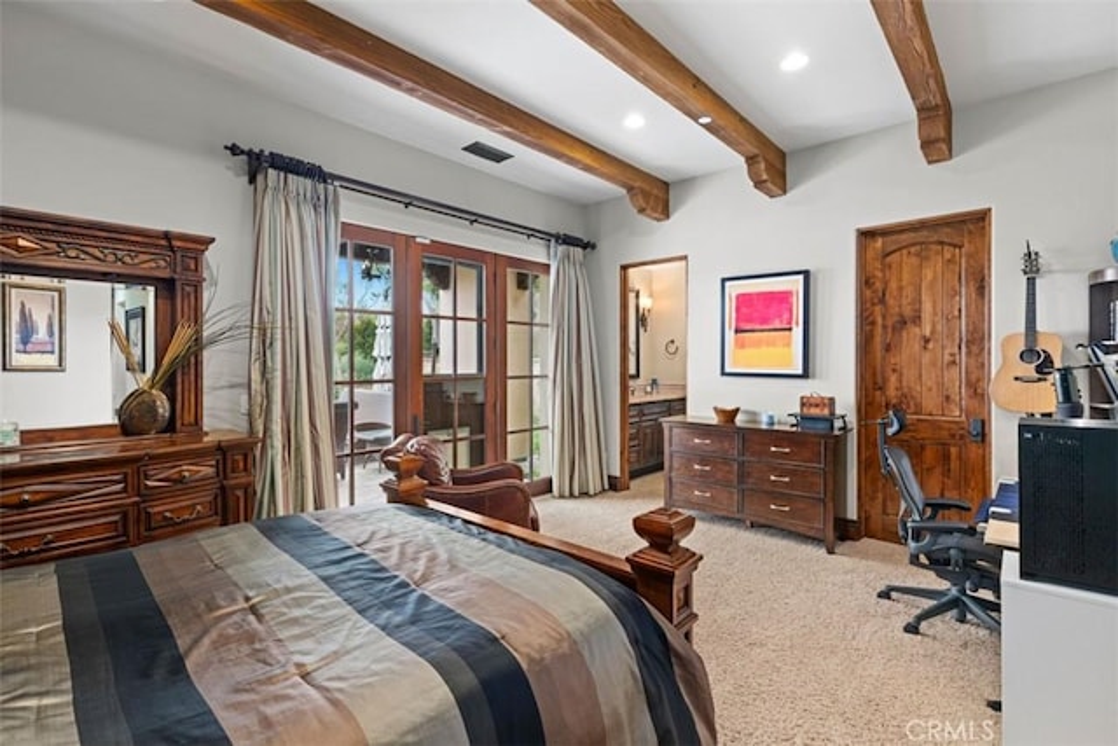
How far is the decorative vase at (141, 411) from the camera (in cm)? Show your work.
Opposite edges: (117, 412), (171, 411)
True size ≈ 26.6 cm
Apparent size = √((171 − 117)² + (412 − 411)²) = 54 px
Focal length ≈ 540 px
Distance = focal length × true size ÷ apparent size = 540 × 26.6 ÷ 54 = 266.0 cm
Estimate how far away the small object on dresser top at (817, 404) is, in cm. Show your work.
Opposite edges: (799, 405), (835, 405)
True size ≈ 26.9 cm
Apparent size = 835 − 799 = 36 px
Distance = focal length × true size ÷ apparent size = 540 × 26.9 ÷ 36 = 403.5 cm
